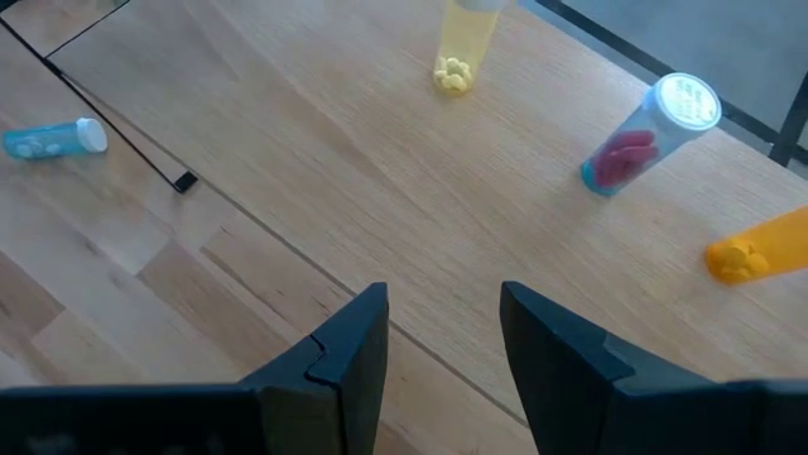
> Camera's-eye view: which sideways move, left or right, would carry the gripper clear of the orange bottle at (764, 247)?
Left.
> To push the orange bottle at (764, 247) toward the yellow bottle at (457, 51), should I put my hand on the left or right side of the orange bottle at (764, 247), as seen from the camera?
Right.
